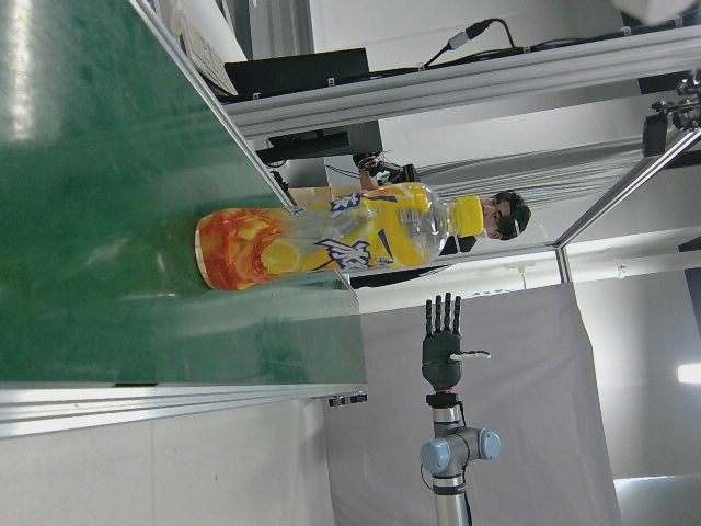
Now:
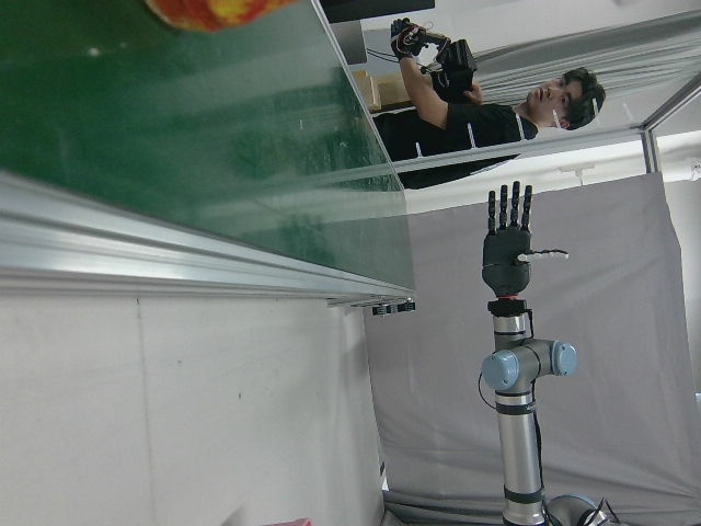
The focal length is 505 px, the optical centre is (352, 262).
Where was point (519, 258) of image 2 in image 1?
[451, 357]
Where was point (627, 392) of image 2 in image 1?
[554, 476]
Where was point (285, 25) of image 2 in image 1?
hidden
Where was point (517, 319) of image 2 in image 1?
[451, 410]
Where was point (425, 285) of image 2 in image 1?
[376, 377]
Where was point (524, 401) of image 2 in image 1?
[455, 483]
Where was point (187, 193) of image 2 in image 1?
[221, 368]
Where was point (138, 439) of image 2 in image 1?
[147, 509]
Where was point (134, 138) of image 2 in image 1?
[205, 352]
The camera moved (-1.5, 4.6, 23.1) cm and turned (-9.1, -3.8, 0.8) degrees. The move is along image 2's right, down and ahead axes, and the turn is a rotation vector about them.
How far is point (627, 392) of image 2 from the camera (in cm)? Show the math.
In image 1: (554, 476)
Lens distortion: small
Corrected for the turn = (554, 476) rotated by (9.1, 3.8, -0.8) degrees = (585, 388)
Disparity in x = 585 - 627 = -42 px
Pixels from centre = 585 - 352 = 233 px
Depth = (focal length * move right - pixels from centre * move ahead) / disparity = (505 * (-1.5) - 233 * 23.1) / (-42) = (-757.5 - 5382.3) / (-42) = -6139.8 / (-42) = 146.2 cm
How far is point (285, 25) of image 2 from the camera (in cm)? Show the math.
In image 1: hidden, so can't triangulate
Estimated depth ≈ 35.2 cm
